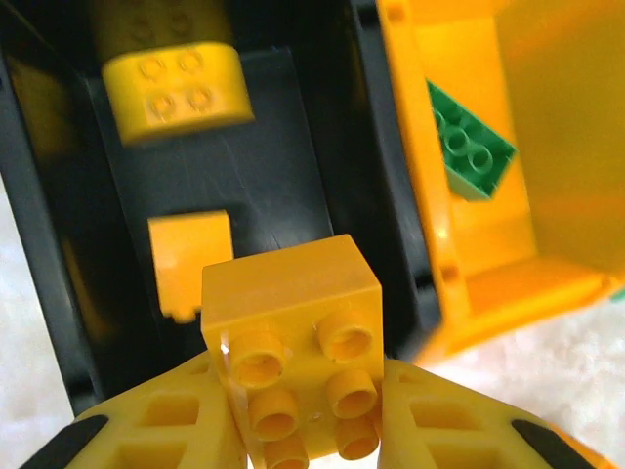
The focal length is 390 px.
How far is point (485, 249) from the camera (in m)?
0.22
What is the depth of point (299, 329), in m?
0.07
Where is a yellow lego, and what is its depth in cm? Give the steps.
Position in the image: (291, 317)
Edges: (220, 376), (381, 340)
Size in the image = √((381 − 220)² + (376 − 340)²) = 165 px
True size ≈ 3.0 cm
Distance from the camera = focal length × true size / size in the image = 390 × 3.0 / 165 = 7.1 cm
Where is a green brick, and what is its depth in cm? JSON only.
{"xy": [479, 155], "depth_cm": 19.8}
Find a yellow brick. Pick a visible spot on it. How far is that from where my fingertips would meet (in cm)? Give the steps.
Where the fingertips would meet: at (309, 377), depth ≈ 9.4 cm
Yellow brick: at (193, 241), depth ≈ 15.8 cm
Forward = object depth − fingertip depth = 15.8 − 9.4 = 6.4 cm
Right of the fingertips ≈ -4.7 cm
Down from the fingertips ≈ -3.3 cm
Distance = √(forward² + right² + down²) = √(6.4² + (-4.7)² + (-3.3)²) = 8.6 cm
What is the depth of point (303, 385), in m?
0.07
